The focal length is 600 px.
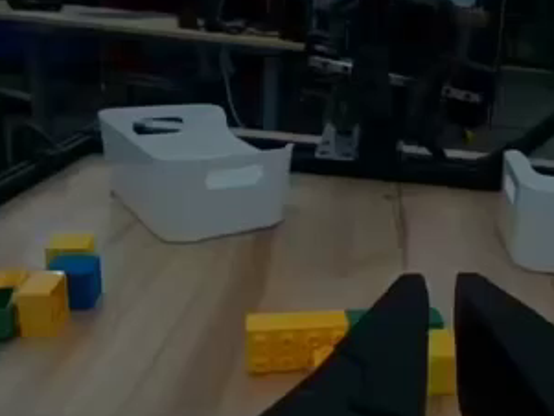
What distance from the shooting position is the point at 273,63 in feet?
10.495

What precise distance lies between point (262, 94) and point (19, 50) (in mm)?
1333

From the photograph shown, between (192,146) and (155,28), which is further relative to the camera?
(155,28)

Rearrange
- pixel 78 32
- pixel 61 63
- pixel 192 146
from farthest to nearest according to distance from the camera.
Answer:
pixel 61 63, pixel 78 32, pixel 192 146

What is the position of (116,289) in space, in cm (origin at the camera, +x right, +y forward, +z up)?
(-11.8, 48.2, -6.2)

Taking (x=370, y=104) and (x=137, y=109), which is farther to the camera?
(x=137, y=109)

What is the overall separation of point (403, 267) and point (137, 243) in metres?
0.236

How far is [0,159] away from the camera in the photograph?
2.436 metres

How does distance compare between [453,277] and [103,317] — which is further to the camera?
[453,277]

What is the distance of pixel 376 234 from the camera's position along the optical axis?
59.1 centimetres

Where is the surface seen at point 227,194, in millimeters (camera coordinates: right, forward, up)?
(-42, 555, 12)

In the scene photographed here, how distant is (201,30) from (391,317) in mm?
3052

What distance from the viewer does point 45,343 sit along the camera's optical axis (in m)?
0.417

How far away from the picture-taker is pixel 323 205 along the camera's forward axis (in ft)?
2.169

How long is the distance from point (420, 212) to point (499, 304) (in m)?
0.576

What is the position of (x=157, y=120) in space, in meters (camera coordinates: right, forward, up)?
(-0.133, 0.722, 0.100)

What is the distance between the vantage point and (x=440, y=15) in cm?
53.4

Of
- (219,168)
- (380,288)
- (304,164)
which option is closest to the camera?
(380,288)

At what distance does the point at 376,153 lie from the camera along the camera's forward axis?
75.3cm

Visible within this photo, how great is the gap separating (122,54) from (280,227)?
3.346m

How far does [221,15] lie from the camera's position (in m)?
3.286

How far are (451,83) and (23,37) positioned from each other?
329.2 centimetres

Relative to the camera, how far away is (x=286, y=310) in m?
0.457
